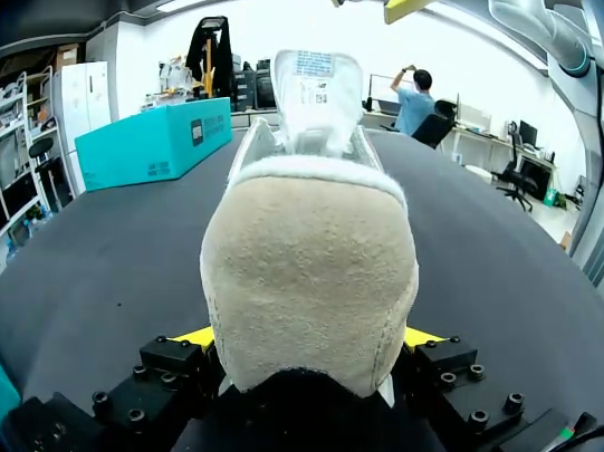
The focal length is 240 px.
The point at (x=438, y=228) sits 24cm from the camera.
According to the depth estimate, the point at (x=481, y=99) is 249cm from the camera.
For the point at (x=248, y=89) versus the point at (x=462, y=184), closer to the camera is the point at (x=462, y=184).
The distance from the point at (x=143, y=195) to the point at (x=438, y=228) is 44cm.
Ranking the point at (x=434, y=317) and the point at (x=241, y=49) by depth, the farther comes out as the point at (x=241, y=49).
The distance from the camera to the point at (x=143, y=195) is 34cm.
